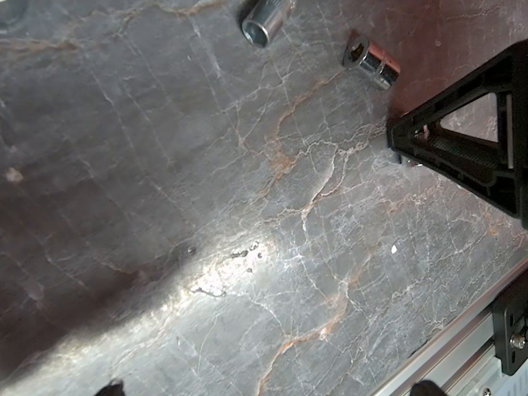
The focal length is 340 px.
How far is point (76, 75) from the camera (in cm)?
11.9
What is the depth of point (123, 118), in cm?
12.8
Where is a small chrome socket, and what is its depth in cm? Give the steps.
Location: (364, 56)
Edge pixels: (346, 46), (398, 77)
Apparent size = √((398 - 346)² + (77 - 46)²) = 61 px
True size ≈ 3.1 cm
Distance from the camera = focal length × true size / apparent size = 340 × 3.1 / 61 = 17.3 cm
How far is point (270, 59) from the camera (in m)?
0.158
